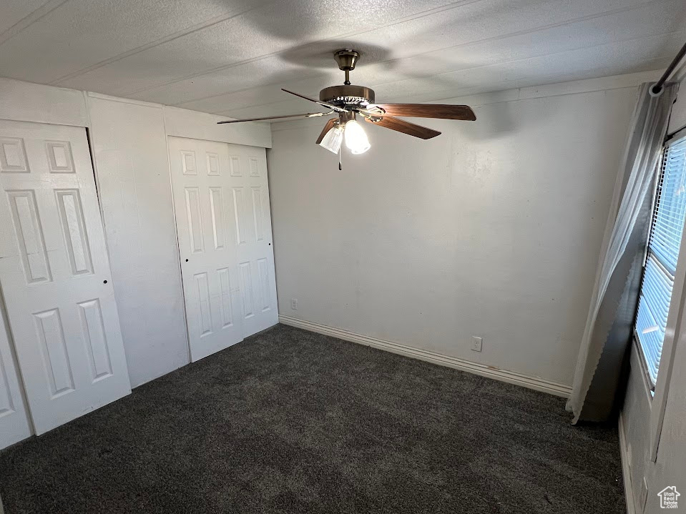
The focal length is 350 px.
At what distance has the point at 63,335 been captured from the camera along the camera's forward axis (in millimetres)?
2338

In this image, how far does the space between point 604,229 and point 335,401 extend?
2.16 metres

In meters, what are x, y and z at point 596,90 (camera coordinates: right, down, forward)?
(1.59, -1.04, 2.18)

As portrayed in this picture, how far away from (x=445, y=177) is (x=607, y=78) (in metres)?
1.13

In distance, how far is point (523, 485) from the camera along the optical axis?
1834 millimetres

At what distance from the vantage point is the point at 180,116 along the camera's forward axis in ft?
9.43

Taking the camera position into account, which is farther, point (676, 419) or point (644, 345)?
point (644, 345)

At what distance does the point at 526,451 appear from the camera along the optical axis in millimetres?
2062

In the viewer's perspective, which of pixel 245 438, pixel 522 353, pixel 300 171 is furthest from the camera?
pixel 300 171

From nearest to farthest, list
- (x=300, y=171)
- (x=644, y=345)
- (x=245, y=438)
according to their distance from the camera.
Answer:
(x=644, y=345) → (x=245, y=438) → (x=300, y=171)

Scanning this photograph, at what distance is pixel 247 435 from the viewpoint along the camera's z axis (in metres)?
2.23

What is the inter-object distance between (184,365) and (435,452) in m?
2.23

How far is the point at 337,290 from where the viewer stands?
3570mm

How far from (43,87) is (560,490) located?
3.71 metres

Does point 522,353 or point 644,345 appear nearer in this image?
point 644,345

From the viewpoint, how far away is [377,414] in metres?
2.42

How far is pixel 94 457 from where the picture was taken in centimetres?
206

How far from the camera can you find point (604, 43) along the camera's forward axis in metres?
1.59

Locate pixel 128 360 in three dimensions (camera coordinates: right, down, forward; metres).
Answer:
(-1.67, 0.81, 2.72)

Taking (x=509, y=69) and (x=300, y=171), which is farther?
(x=300, y=171)

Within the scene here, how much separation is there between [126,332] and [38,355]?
536 millimetres

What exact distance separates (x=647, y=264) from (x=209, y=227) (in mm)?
3239

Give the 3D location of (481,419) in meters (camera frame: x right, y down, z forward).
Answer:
(0.93, 1.10, 2.35)
